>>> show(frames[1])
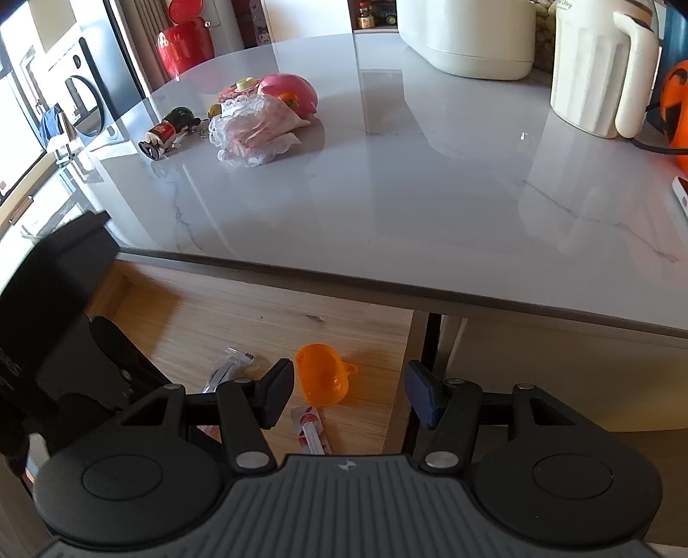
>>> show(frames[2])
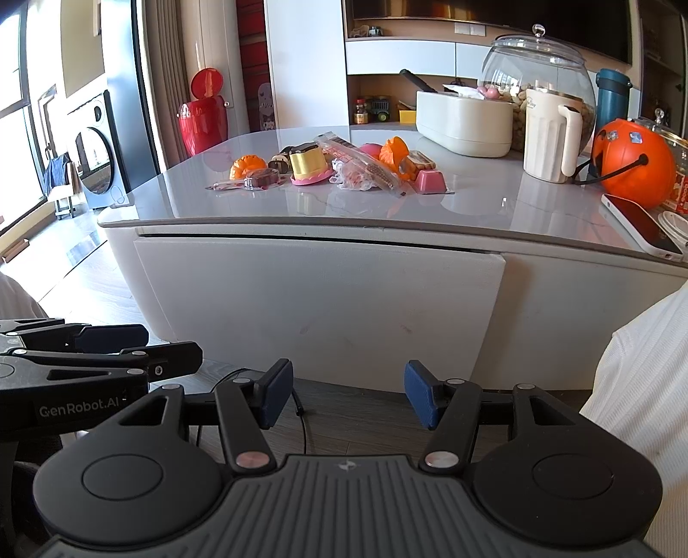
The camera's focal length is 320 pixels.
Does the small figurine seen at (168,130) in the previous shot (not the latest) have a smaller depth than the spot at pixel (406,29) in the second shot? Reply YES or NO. YES
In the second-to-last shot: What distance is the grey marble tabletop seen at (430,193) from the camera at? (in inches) around 6.7 inches
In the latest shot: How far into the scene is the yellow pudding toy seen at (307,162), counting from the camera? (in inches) around 14.3 inches
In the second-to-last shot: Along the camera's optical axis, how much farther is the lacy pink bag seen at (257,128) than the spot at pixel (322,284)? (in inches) around 1.5 inches
